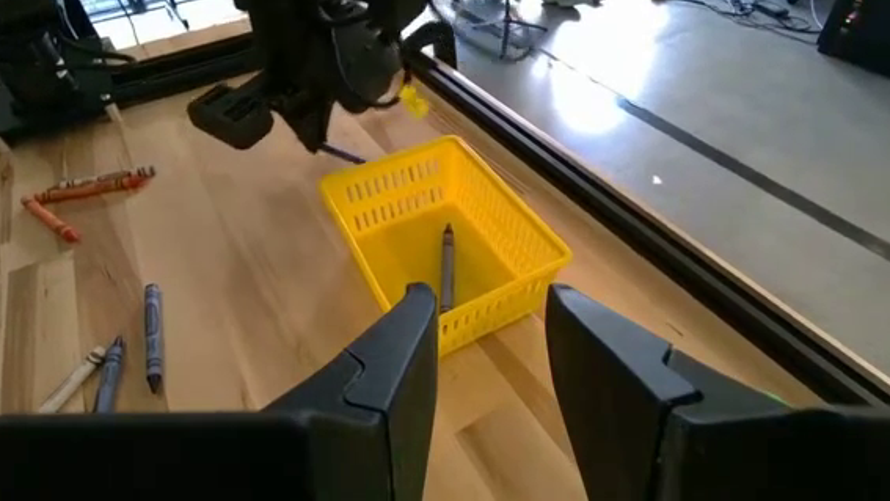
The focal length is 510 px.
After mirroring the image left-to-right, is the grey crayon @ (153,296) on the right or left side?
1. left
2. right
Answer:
2
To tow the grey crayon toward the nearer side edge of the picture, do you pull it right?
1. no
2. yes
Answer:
1
